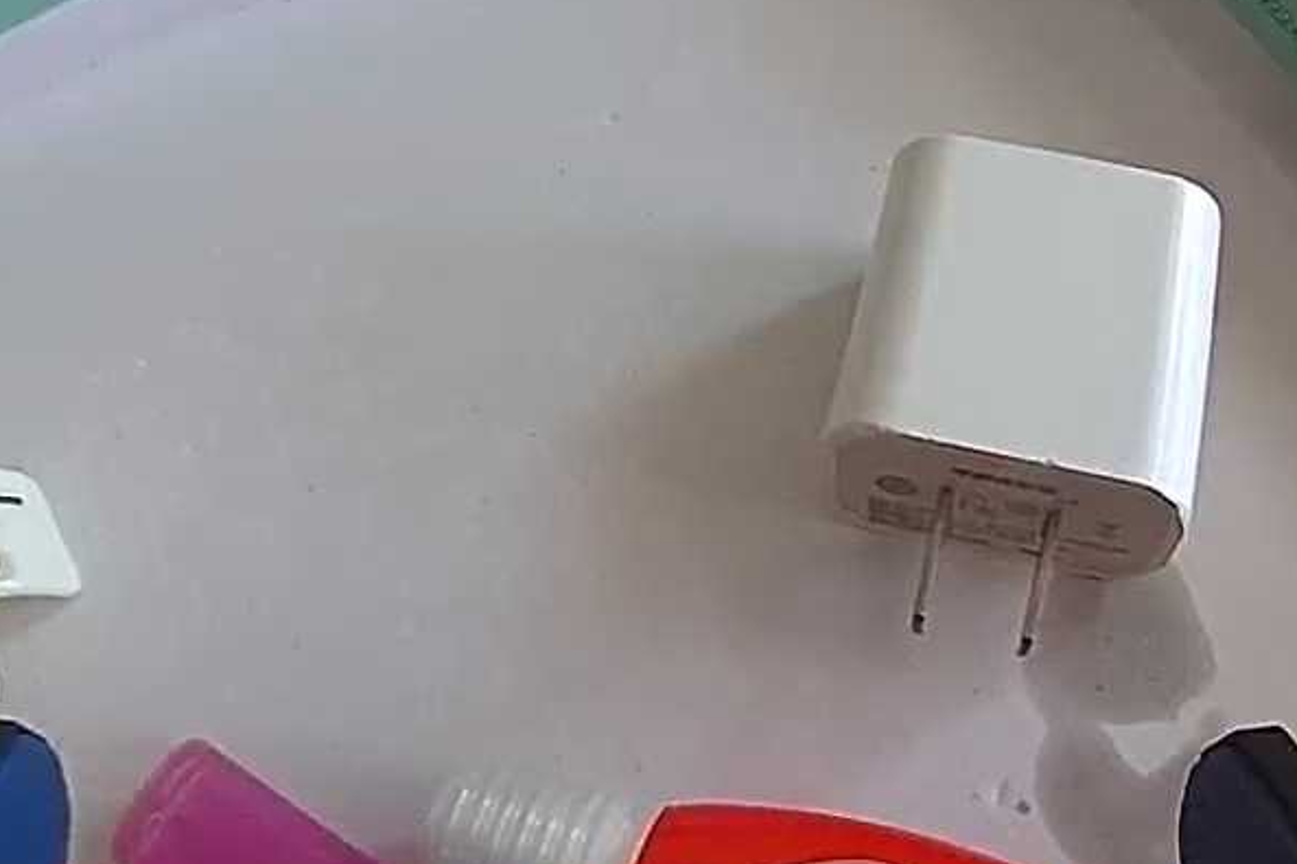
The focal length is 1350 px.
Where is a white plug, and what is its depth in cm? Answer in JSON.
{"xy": [1020, 399], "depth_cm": 13.8}
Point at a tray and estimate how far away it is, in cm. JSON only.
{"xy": [388, 211], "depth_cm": 20.0}
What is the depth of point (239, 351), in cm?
19.0
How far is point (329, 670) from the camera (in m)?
0.162
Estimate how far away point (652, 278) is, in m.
0.186
